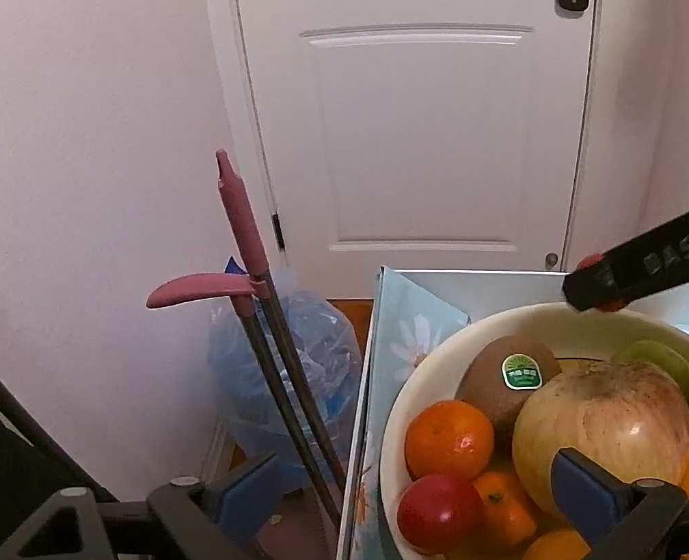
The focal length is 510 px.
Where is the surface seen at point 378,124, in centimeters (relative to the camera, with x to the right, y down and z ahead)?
(7.1, -36.5, 115.2)

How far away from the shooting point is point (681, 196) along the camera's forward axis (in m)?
0.922

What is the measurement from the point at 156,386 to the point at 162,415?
5.8 cm

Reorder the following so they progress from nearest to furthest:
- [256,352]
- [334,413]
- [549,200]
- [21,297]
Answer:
1. [256,352]
2. [21,297]
3. [334,413]
4. [549,200]

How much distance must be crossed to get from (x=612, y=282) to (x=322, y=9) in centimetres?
105.0

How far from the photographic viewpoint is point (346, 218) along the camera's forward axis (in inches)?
52.43

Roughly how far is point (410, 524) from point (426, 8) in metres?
1.048

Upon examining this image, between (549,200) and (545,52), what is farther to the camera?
(549,200)

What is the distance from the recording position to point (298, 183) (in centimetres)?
128.2

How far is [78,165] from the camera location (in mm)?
670

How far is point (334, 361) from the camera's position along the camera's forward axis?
0.858 metres

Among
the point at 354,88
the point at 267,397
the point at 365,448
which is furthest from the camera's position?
the point at 354,88

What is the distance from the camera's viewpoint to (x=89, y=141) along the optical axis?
0.688 m

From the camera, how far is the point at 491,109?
1.079m

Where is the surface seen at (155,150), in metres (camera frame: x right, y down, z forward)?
(-0.353, -0.243, 0.880)

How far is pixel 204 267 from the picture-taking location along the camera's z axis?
3.598 ft

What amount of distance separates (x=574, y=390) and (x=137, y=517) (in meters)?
0.152

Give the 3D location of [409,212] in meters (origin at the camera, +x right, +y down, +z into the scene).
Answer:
(0.164, -0.172, 1.293)

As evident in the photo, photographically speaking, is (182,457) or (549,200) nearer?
(182,457)

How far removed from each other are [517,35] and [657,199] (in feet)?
1.684

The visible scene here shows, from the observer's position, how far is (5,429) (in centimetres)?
37.7

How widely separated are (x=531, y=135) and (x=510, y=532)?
1.089 m

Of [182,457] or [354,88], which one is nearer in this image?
[182,457]
